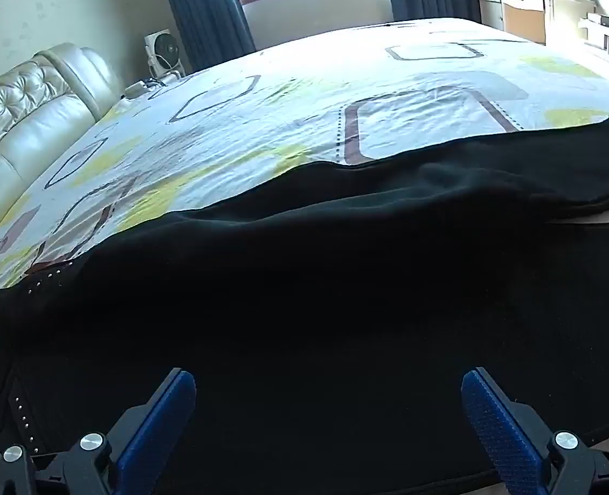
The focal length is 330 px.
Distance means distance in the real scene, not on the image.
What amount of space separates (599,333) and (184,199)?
0.418 metres

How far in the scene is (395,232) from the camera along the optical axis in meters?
0.209

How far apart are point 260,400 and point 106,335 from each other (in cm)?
15.6

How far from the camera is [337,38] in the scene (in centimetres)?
108.2

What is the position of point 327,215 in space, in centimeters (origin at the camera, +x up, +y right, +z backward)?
(2.1, 1.5, -21.9)

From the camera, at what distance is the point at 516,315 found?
0.162 m

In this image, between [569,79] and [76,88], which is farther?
[76,88]

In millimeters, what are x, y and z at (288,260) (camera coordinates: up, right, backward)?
(-9, -11, -222)

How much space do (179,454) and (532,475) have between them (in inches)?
6.95

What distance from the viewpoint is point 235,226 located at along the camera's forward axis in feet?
0.768

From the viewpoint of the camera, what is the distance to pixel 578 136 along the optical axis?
0.277 m

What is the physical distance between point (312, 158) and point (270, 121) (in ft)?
0.618

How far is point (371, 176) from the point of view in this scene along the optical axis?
292mm

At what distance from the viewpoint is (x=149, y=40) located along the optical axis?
2.030 m

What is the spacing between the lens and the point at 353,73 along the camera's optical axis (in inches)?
24.33

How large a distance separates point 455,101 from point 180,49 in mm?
2970

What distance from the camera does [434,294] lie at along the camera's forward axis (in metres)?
0.188

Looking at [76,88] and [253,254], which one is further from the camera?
[76,88]

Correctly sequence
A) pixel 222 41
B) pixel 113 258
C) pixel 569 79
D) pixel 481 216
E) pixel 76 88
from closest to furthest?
pixel 481 216 < pixel 113 258 < pixel 569 79 < pixel 76 88 < pixel 222 41

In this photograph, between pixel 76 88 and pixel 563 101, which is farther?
pixel 76 88

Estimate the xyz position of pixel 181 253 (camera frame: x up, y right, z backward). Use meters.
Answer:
(-0.003, -0.090, -0.233)

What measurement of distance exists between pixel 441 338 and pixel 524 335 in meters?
0.050

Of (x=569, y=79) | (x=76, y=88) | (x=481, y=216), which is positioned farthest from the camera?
(x=76, y=88)
